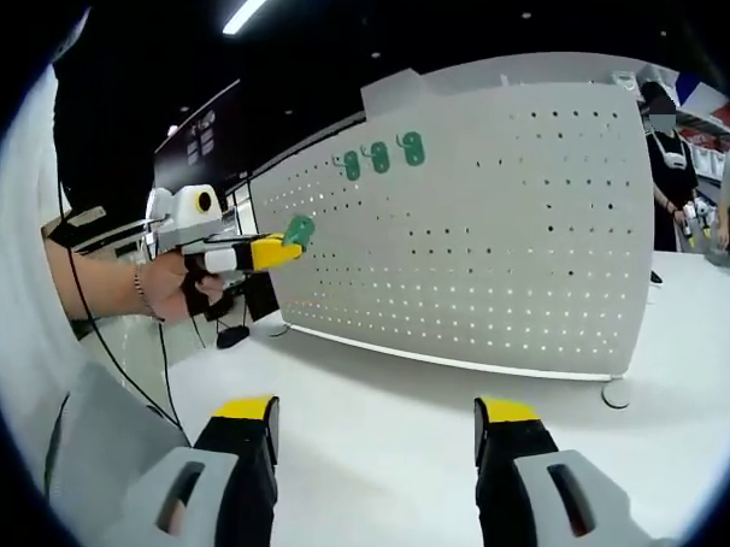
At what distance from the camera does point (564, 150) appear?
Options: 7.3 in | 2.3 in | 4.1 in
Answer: 7.3 in
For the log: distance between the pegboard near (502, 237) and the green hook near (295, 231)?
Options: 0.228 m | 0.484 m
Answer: 0.228 m
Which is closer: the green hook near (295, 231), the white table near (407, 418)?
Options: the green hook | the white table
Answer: the green hook
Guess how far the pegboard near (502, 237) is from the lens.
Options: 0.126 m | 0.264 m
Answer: 0.264 m
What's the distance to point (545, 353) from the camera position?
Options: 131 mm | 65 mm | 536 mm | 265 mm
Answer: 265 mm
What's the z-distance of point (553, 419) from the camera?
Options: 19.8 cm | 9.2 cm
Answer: 19.8 cm
